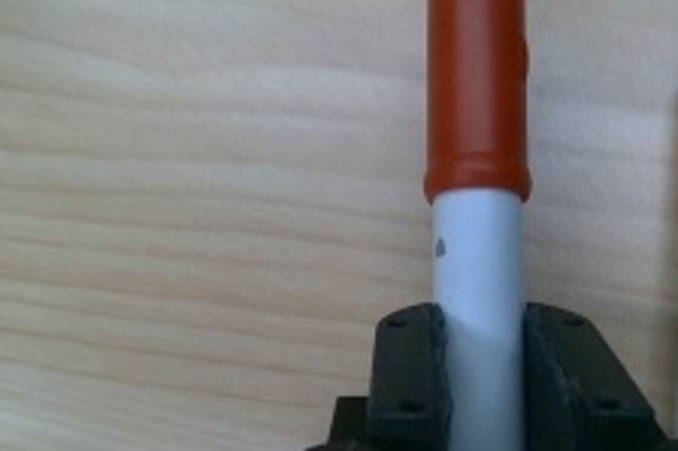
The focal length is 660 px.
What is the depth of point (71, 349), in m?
0.135
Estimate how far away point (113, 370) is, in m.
0.134
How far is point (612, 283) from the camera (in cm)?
12.8
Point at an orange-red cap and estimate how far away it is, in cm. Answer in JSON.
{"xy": [479, 62], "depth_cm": 9.3}
